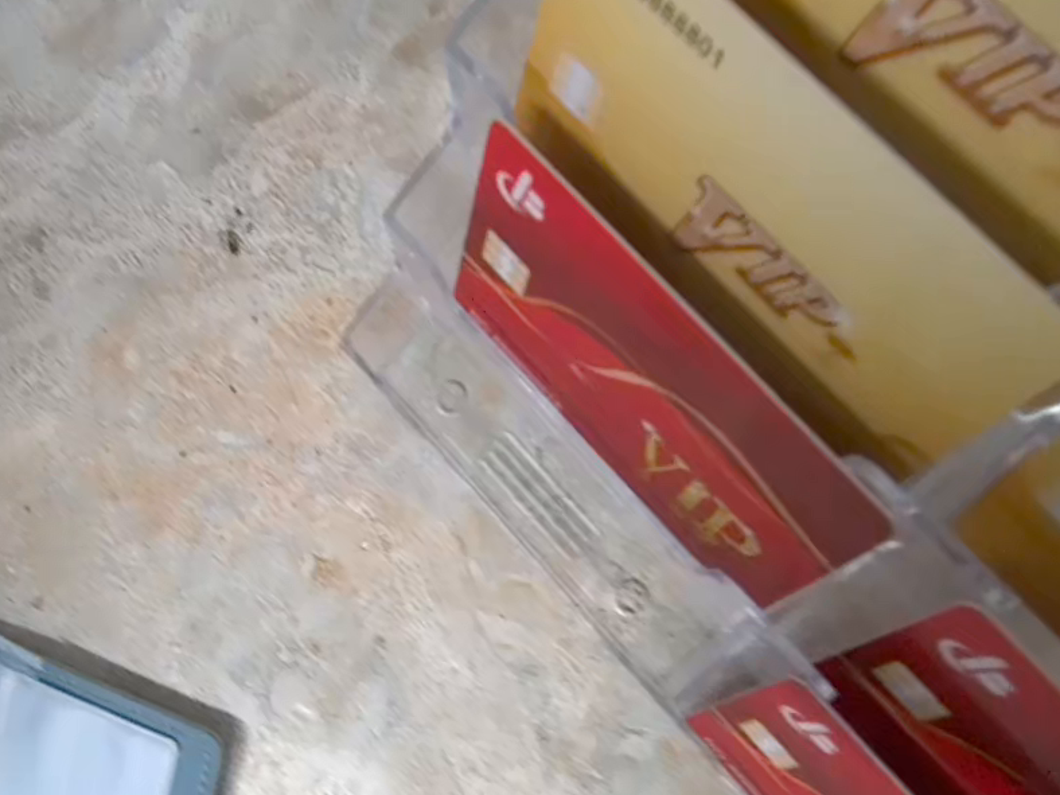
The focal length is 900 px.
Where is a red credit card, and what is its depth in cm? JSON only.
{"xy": [658, 394], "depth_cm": 15.5}
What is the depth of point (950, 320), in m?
0.117
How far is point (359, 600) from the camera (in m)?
0.230
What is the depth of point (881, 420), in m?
0.135
